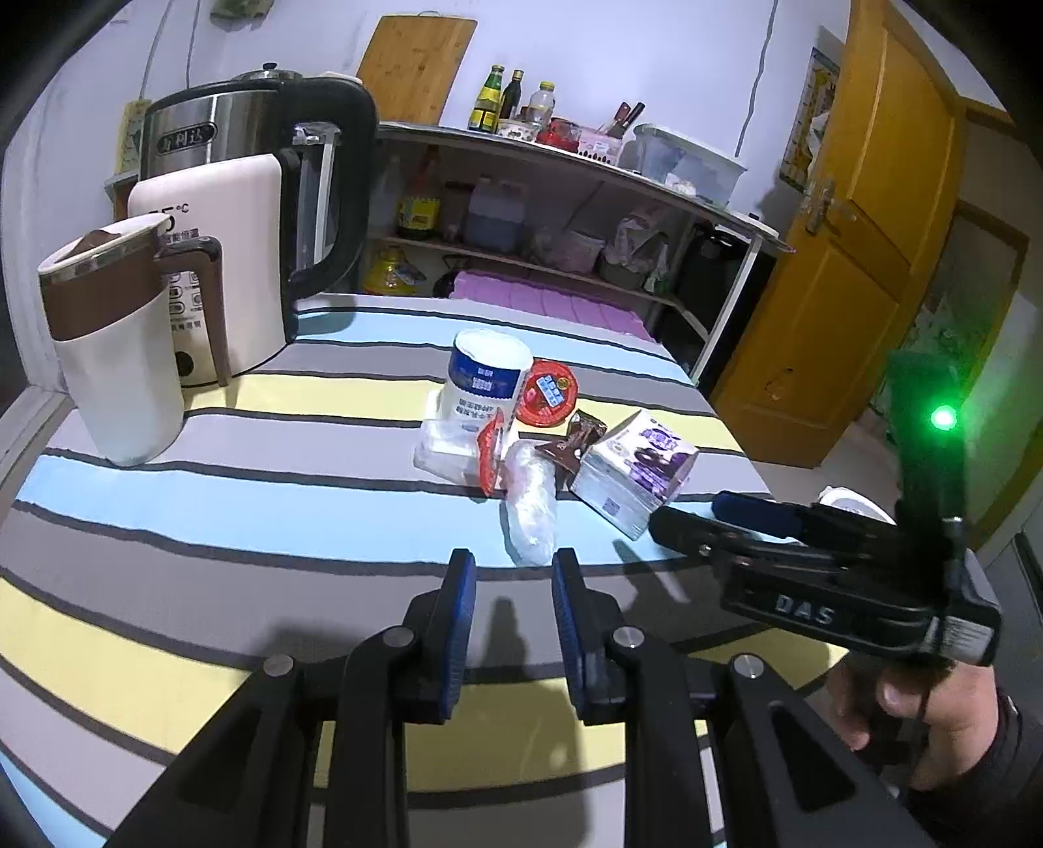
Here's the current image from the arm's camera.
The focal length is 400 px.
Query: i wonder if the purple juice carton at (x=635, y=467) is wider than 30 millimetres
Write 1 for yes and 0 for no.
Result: 1
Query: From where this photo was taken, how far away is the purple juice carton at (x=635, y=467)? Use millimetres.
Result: 211 millimetres
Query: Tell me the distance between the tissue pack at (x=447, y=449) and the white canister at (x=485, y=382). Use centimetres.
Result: 4.9 centimetres
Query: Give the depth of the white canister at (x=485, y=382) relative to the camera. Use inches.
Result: 8.4 inches
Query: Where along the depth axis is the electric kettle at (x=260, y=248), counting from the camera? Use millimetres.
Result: 205 millimetres
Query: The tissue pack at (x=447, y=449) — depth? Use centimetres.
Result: 23.6 centimetres
